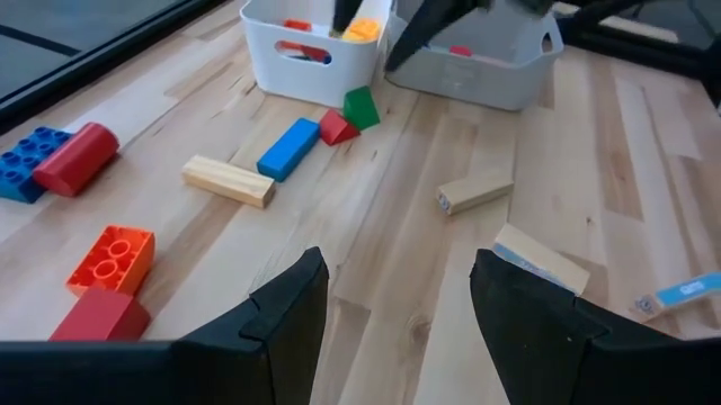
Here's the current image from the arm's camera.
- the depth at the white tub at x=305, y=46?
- Approximately 37.2 cm.
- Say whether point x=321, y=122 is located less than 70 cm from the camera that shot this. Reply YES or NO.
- YES.
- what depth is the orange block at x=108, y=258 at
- Approximately 24.7 cm.
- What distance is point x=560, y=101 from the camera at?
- Approximately 47.9 cm.
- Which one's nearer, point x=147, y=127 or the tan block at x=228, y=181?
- The tan block at x=228, y=181.
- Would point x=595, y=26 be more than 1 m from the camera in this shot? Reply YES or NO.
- NO.
